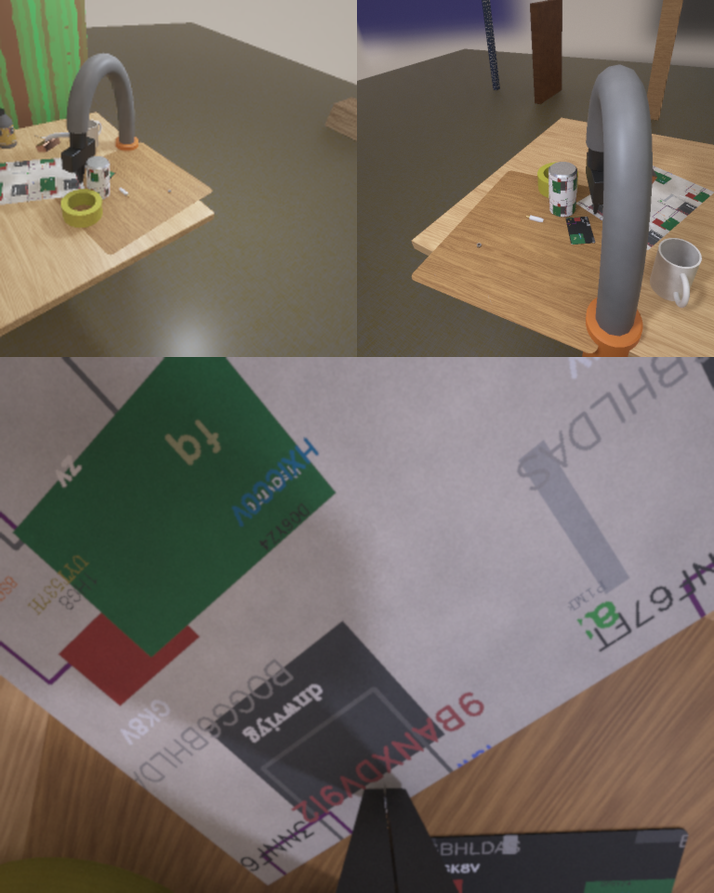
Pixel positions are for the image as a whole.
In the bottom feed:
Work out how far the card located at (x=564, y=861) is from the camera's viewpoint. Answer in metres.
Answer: 0.139 m.
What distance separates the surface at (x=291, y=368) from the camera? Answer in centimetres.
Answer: 8.9 cm.
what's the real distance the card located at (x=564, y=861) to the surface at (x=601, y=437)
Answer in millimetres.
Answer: 129 mm.
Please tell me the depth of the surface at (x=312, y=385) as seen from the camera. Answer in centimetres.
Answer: 9.0 cm.
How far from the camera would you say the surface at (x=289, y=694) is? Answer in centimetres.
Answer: 11.8 cm.
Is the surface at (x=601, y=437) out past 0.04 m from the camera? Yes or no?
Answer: Yes.
